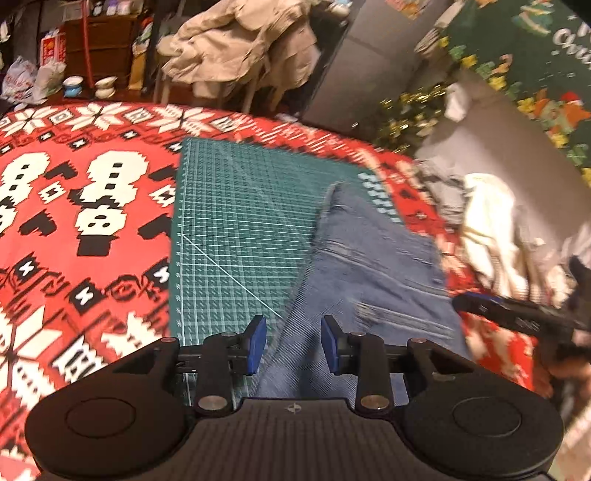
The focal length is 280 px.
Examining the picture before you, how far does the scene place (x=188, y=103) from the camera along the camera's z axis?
4.156ft

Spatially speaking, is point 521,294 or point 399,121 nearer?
point 521,294

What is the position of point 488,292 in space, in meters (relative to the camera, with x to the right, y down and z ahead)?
(0.299, 0.053, 0.348)

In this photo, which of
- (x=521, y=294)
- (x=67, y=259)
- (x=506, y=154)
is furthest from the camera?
(x=506, y=154)

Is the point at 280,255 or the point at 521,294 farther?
the point at 521,294

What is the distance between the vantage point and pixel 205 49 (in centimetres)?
66.2

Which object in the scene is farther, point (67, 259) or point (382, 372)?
point (67, 259)

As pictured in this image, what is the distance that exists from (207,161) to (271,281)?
159mm

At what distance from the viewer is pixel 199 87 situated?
4.277 feet

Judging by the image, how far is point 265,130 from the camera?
1.238ft

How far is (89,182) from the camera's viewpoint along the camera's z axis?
209 millimetres

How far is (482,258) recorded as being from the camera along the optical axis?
363mm

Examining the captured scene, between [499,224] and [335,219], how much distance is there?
33.5cm

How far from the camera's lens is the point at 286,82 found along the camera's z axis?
961 mm

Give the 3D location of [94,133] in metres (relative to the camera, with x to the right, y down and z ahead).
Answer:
(-0.248, -0.155, 0.246)

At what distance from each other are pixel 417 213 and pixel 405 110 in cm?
116.8

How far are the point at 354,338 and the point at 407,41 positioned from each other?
165.2 cm

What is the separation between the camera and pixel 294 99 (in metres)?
1.45

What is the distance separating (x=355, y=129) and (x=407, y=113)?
38.3 centimetres

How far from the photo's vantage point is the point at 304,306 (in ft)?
0.65

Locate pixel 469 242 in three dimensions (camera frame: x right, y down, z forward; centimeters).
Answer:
(29.0, -2.6, 39.0)

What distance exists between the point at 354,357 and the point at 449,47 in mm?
1438

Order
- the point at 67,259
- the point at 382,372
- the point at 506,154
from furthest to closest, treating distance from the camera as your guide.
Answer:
the point at 506,154 > the point at 67,259 > the point at 382,372
